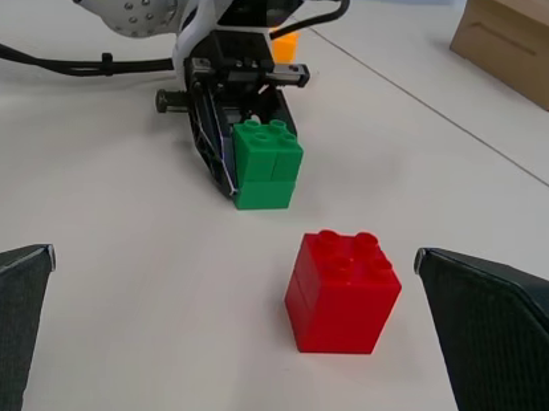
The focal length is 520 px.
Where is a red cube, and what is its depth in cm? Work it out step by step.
Location: (344, 289)
Endpoints: (338, 353), (346, 235)
Apparent size = sqrt((346 - 338)^2 + (353 - 235)^2) = 118 px
Actual size ≈ 4.6 cm
Distance = focal length * actual size / apparent size = 520 * 4.6 / 118 = 20.3 cm
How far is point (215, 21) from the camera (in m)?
0.292
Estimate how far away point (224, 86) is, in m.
0.302
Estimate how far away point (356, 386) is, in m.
0.191
